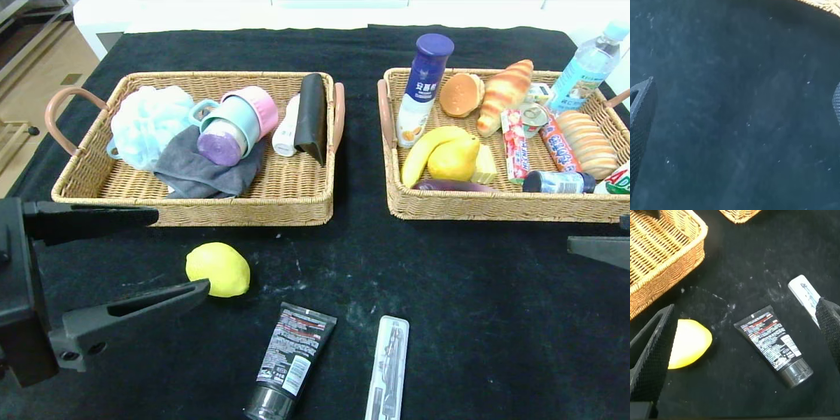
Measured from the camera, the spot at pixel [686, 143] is 28.2cm away.
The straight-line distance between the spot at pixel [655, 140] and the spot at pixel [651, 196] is 6.8cm.
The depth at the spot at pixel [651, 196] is 29.3cm.
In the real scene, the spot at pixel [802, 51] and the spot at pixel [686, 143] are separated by 16.3cm, point to point.
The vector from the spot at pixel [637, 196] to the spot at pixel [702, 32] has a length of 21.2cm.
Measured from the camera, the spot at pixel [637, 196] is 29.7cm away.
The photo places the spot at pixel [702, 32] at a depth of 27.4cm.
